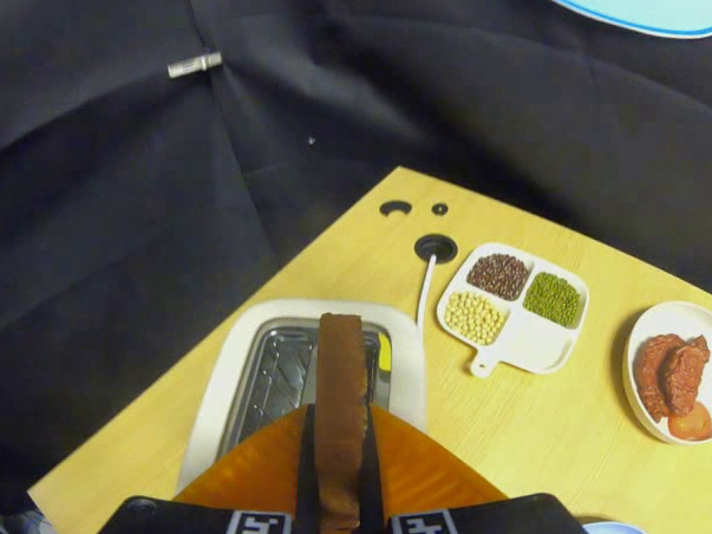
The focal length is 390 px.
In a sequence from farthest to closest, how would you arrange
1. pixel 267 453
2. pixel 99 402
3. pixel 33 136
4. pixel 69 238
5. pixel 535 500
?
pixel 99 402 > pixel 69 238 > pixel 33 136 > pixel 267 453 > pixel 535 500

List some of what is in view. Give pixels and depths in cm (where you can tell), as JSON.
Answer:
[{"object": "tomato slice", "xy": [692, 423]}, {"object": "white toaster", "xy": [217, 401], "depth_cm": 19.9}, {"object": "wooden table", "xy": [524, 422], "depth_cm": 32.7}]

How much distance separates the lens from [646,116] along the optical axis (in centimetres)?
35.3

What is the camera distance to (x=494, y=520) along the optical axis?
0.208ft

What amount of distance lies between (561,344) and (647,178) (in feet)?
0.982

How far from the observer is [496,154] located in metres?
0.550

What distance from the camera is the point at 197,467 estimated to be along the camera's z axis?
6.57 inches

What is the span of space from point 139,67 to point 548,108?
66.6 centimetres

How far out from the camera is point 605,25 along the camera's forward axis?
29.9cm

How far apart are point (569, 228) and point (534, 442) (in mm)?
401

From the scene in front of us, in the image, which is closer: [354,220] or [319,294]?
[319,294]

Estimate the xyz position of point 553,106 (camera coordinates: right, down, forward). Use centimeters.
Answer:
(26.9, -24.7, 43.4)

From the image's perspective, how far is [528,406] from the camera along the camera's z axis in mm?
339

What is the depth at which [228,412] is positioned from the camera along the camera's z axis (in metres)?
0.193

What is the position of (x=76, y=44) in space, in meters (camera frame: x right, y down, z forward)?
(-0.455, -0.416, 0.398)

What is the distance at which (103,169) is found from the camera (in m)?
0.557

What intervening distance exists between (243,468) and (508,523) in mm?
74

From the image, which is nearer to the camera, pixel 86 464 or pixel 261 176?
pixel 86 464
